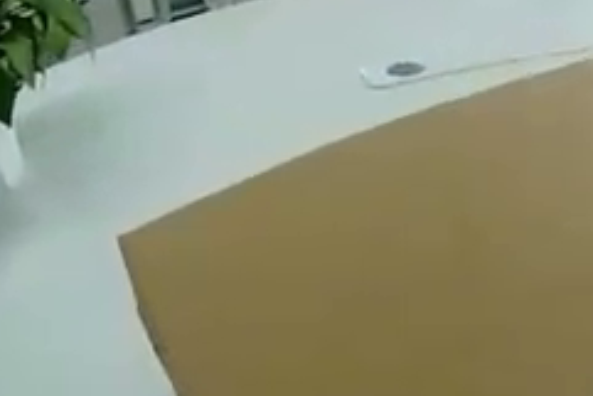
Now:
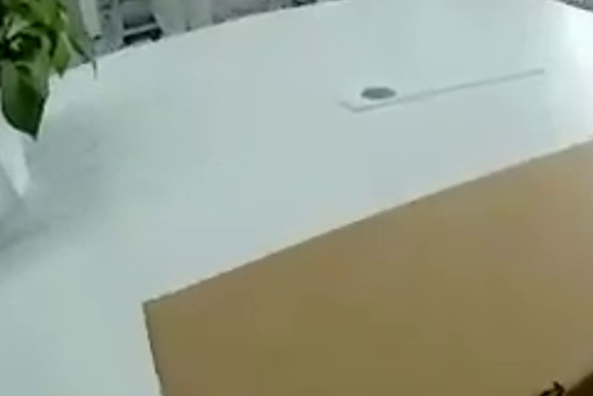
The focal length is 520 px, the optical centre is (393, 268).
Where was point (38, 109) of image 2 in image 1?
[11, 94]
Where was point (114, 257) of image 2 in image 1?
[82, 257]
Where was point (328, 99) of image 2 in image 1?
[350, 76]
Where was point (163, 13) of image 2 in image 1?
out of view
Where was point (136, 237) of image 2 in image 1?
[109, 235]
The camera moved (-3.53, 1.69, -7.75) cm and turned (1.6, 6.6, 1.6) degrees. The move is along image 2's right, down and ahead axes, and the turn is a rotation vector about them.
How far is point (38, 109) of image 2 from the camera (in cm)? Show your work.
Same point in image 1: (11, 94)
Lens distortion: too large to triangulate
Estimated depth ≈ 36.3 cm
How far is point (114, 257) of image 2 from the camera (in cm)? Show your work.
Same point in image 1: (82, 257)
Lens distortion: too large to triangulate
Estimated depth ≈ 37.8 cm
